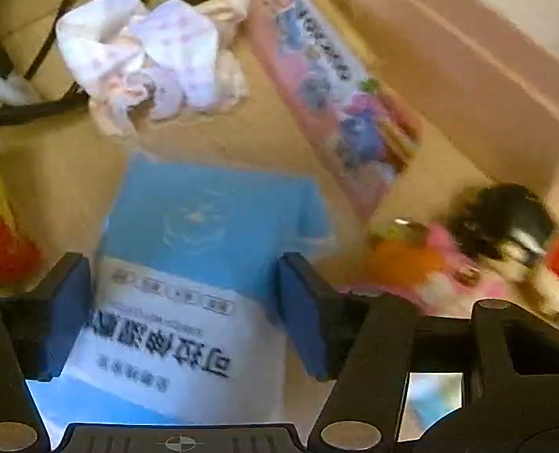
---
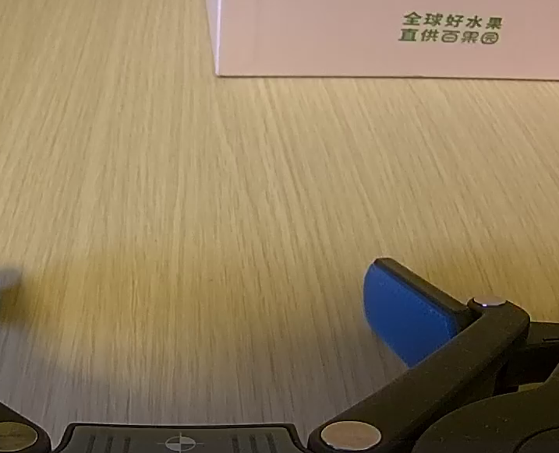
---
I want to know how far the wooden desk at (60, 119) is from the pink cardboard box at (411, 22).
142mm

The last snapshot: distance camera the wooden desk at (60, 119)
201mm

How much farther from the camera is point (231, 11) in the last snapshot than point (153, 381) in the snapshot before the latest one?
68mm

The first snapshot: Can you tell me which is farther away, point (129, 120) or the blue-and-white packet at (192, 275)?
Point (129, 120)

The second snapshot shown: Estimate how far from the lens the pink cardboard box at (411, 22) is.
219mm

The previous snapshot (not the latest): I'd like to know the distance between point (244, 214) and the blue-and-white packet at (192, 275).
24mm

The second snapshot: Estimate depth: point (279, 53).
221mm

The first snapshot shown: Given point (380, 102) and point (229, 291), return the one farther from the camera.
Point (380, 102)

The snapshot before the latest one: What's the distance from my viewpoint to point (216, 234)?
159mm

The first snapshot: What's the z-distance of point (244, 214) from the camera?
163mm

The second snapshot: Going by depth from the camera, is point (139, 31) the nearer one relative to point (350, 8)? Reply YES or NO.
NO

